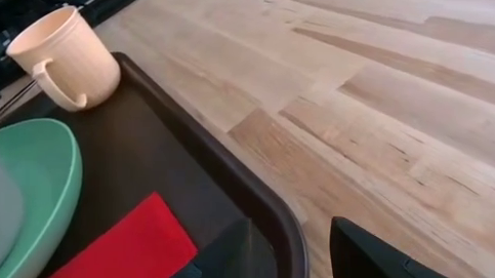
A graduated filter darkens the photo progressively toward its top edge. Which of the cup or the pale yellow handle gets darkened more?
=> the cup
If the cup is the target, which direction of camera turn would worsen the aim, right or left?
=> right
